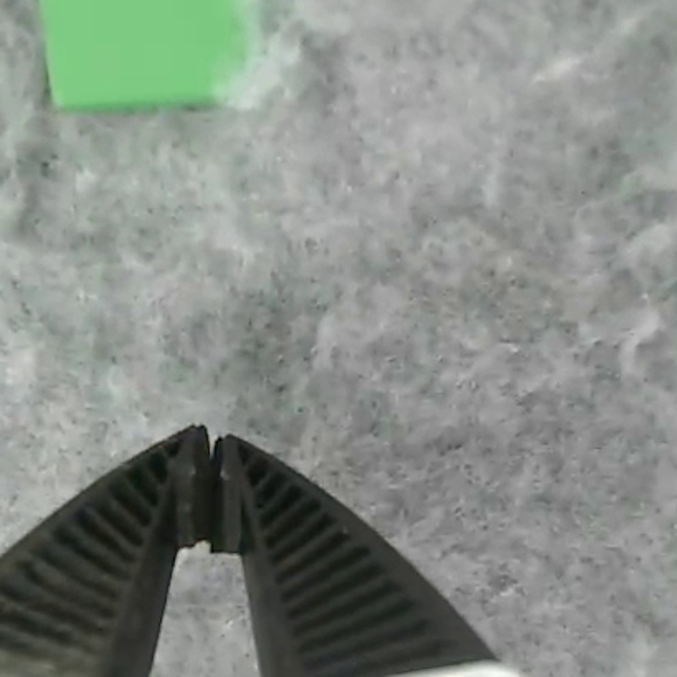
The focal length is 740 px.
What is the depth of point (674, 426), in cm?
15.4
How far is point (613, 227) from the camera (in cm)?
14.3
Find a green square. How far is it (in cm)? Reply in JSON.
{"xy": [147, 14], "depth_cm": 11.8}
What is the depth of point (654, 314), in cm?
14.8
